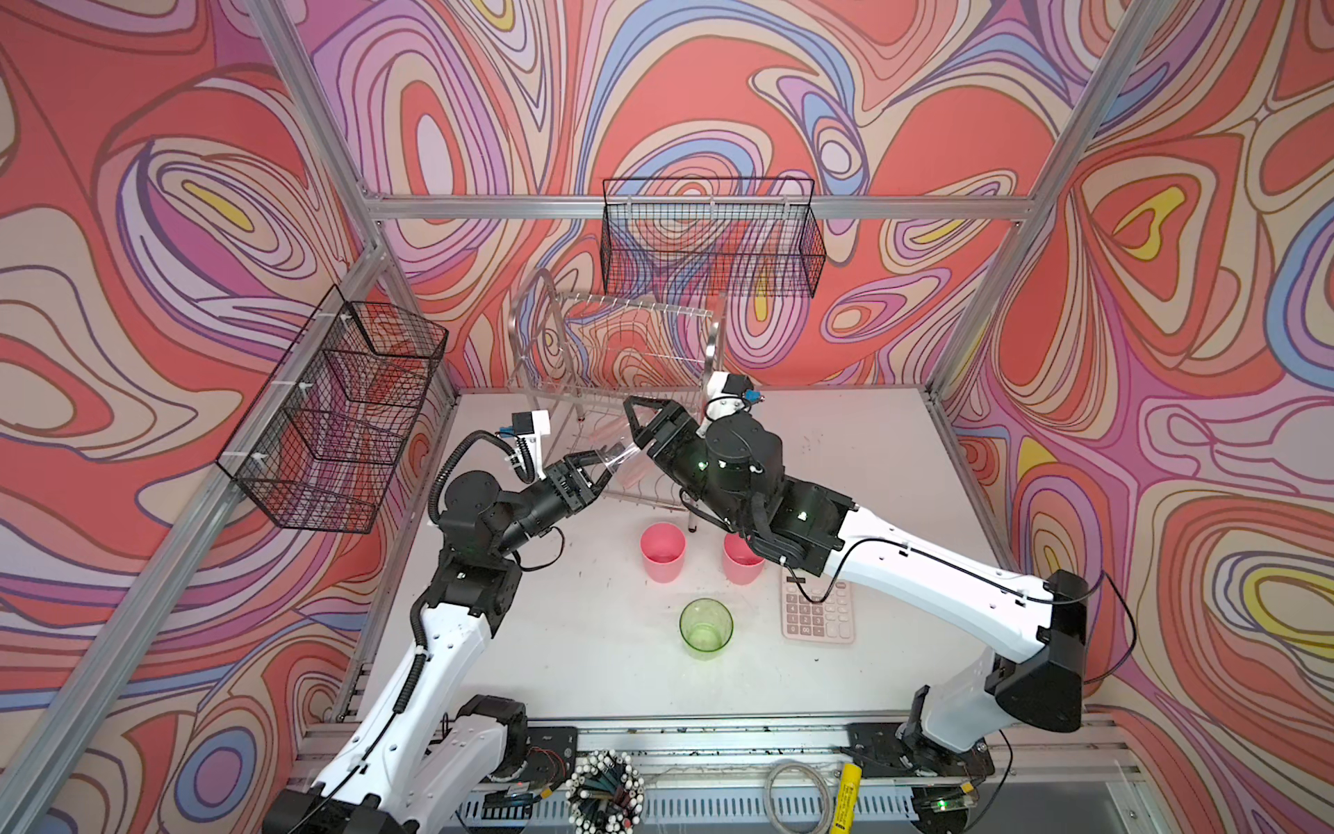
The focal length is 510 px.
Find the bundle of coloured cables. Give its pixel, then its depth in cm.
(606, 782), 60.2 cm
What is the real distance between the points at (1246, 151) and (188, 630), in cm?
135.2
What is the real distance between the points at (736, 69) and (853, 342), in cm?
61.1
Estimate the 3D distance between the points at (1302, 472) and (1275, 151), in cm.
36.2
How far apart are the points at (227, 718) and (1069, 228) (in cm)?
143.5
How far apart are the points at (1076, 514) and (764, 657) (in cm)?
56.8
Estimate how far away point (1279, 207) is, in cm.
56.0
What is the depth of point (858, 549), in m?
0.449
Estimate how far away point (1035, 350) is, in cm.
94.0
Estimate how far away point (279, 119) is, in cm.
74.6
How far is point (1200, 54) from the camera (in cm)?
65.7
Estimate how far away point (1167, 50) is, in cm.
70.8
